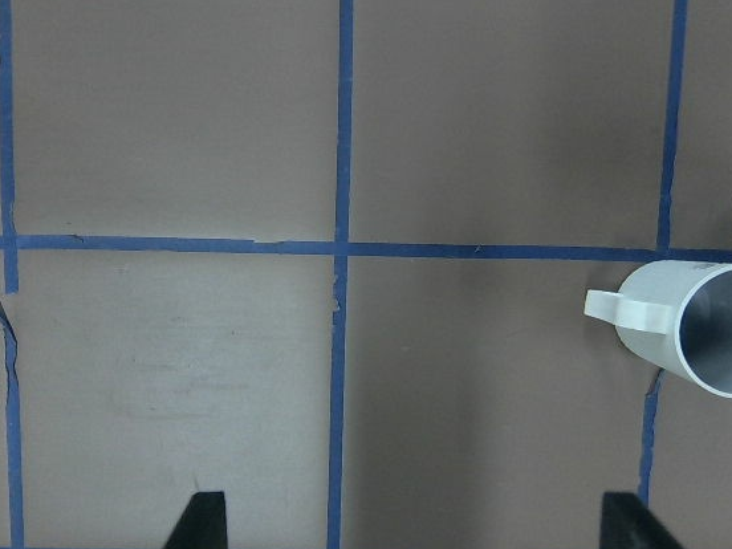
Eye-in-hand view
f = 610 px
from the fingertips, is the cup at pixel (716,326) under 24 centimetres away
No
